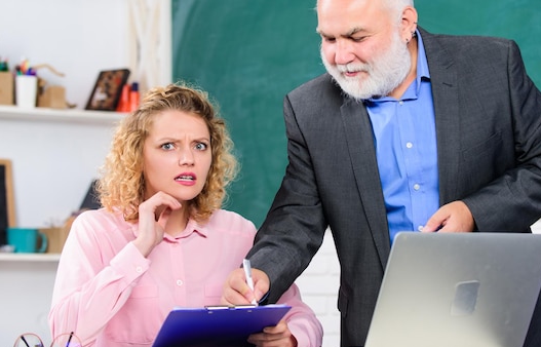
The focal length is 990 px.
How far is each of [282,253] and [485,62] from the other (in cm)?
66

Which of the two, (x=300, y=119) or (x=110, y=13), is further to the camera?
(x=110, y=13)

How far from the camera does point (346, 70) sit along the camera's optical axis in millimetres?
2256

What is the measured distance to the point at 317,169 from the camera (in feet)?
7.89

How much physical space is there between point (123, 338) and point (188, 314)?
0.66m

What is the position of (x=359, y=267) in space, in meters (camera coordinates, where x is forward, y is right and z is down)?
(2.35, 0.21, 0.22)

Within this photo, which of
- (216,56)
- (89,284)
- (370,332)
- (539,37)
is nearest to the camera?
(370,332)

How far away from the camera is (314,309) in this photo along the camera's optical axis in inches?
161

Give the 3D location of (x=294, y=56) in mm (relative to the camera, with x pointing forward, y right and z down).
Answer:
(4194, 100, -492)

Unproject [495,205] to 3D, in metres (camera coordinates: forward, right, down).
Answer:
(2.14, 0.48, 0.07)

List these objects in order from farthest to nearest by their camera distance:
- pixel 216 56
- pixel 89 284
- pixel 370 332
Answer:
pixel 216 56 > pixel 89 284 > pixel 370 332

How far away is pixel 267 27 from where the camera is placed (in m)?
4.31

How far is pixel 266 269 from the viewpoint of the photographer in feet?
7.06

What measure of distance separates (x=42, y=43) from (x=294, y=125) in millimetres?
2475

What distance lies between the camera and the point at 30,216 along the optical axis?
4556 millimetres

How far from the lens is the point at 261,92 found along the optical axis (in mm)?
4298

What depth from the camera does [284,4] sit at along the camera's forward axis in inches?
168

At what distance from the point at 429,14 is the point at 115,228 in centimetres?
188

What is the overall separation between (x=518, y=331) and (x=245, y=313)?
19.4 inches

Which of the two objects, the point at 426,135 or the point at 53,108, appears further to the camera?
the point at 53,108

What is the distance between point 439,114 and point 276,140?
1959 millimetres

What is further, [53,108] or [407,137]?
[53,108]

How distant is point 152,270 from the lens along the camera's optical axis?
2300 mm
